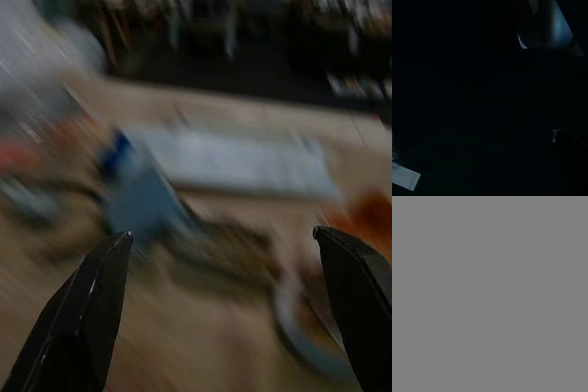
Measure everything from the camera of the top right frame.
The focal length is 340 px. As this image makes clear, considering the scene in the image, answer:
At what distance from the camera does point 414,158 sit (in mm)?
631

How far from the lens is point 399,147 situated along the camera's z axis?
616 millimetres

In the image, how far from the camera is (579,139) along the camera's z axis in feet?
0.332

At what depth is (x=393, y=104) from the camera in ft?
1.896

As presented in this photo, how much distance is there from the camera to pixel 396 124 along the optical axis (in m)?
0.594
